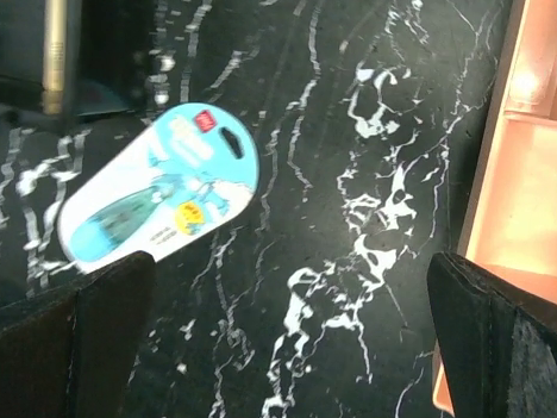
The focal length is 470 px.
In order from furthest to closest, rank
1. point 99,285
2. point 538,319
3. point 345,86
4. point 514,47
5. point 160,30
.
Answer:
point 160,30
point 345,86
point 514,47
point 99,285
point 538,319

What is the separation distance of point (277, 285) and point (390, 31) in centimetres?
17.3

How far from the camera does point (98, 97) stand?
0.286 metres

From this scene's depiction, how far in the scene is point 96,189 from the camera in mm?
339

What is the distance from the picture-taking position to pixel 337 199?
0.288 metres

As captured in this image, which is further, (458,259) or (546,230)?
(546,230)

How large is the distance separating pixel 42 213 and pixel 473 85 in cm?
31.1

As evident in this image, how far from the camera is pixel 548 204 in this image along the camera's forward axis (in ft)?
0.746

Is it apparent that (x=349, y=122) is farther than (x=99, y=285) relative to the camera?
Yes

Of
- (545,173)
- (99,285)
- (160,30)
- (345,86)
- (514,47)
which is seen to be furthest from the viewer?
(160,30)

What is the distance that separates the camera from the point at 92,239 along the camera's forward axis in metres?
0.340

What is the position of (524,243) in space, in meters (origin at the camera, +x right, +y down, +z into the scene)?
(0.128, 0.018, 0.235)

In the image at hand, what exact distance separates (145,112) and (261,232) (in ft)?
0.358

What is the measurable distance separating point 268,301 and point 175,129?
0.130 meters

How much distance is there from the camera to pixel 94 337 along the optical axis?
10.8cm

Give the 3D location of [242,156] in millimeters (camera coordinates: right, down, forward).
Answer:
(-22, -33, 299)

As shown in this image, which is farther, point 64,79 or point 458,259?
point 64,79

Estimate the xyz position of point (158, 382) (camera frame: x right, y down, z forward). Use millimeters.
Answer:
(-91, 134, 367)

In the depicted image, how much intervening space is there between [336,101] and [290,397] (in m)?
0.208

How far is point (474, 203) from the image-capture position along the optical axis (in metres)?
0.238

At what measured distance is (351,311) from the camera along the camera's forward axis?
11.95 inches

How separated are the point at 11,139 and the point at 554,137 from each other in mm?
355

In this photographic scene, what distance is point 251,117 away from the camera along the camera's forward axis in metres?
0.292
